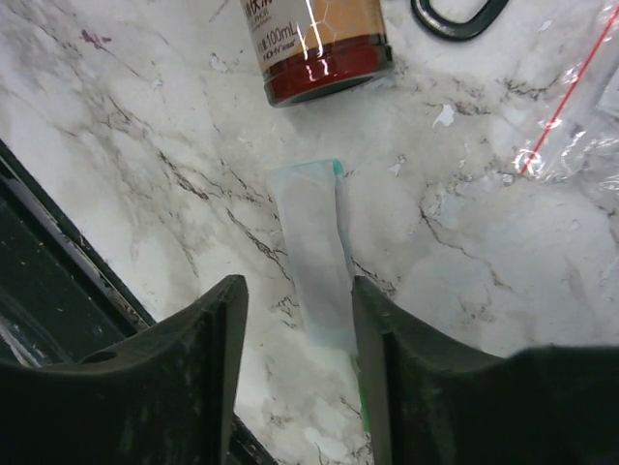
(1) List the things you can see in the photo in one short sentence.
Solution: A brown bottle with a dark red cap, a thin pale packet, a clear plastic bag with a red line, part of a black loop, a bit of something green and two black gripper fingers are in view.
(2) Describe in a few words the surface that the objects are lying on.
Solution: a white marble-patterned surface with grey veins
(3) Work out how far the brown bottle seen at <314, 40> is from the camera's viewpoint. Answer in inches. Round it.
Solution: about 4 inches
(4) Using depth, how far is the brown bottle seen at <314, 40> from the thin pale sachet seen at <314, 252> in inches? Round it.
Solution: about 4 inches
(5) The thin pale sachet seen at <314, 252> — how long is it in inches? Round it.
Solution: about 4 inches
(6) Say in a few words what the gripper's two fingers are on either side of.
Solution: the lower end of a thin pale packet
